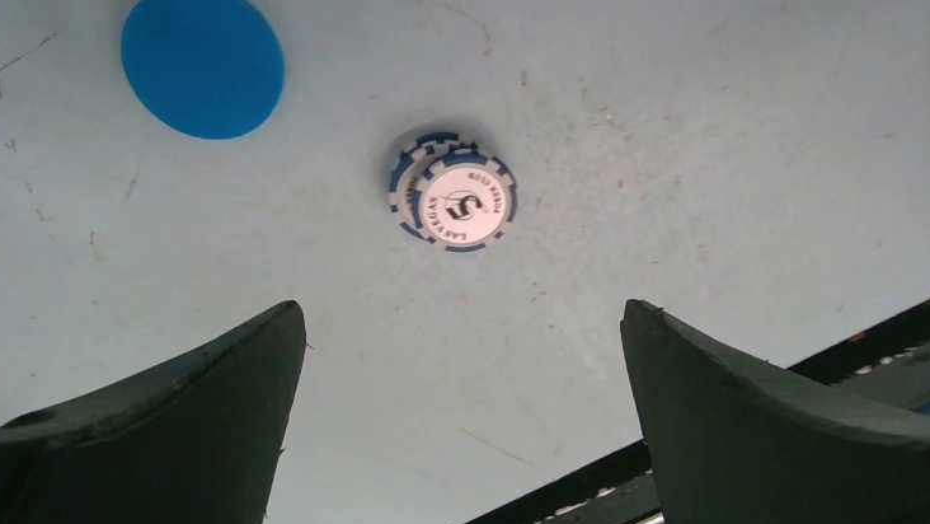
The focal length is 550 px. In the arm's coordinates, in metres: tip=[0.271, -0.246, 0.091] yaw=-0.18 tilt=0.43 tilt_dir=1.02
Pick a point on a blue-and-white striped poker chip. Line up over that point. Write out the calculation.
Blue-and-white striped poker chip: pixel (478, 168)
Spot straight below the gripper: (435, 215)
Gap right in the image ≈ 0.016 m
Gap up in the image ≈ 0.018 m
Image right, in the arm's axes = (cos(yaw), sin(yaw)) = (cos(-0.18), sin(-0.18)) = (0.984, -0.179)
Image up, in the arm's axes = (-sin(yaw), cos(yaw)) = (0.179, 0.984)
Move = gap right × image right + gap up × image up = 0.016 × (0.984, -0.179) + 0.018 × (0.179, 0.984) = (0.019, 0.015) m
Goal = tip + move = (0.271, -0.246) + (0.019, 0.015) = (0.290, -0.231) m
Distance to move = √(0.019² + 0.015²) = 0.024 m
Lined up before moving (within 0.02 m)? 0.024 ≥ 0.02, so no
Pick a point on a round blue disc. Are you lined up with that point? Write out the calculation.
Round blue disc: pixel (201, 50)
Spot straight below the gripper: (435, 215)
Gap right in the image ≈ -0.074 m
Gap up in the image ≈ 0.061 m
Image right, in the arm's axes = (cos(yaw), sin(yaw)) = (cos(-0.18), sin(-0.18)) = (0.984, -0.179)
Image up, in the arm's axes = (-sin(yaw), cos(yaw)) = (0.179, 0.984)
Move = gap right × image right + gap up × image up = -0.074 × (0.984, -0.179) + 0.061 × (0.179, 0.984) = (-0.062, 0.073) m
Goal = tip + move = (0.271, -0.246) + (-0.062, 0.073) = (0.209, -0.173) m
Distance to move = √((-0.062)² + 0.073²) = 0.096 m
Lined up (within 0.02 m)? 0.096 ≥ 0.02, so no
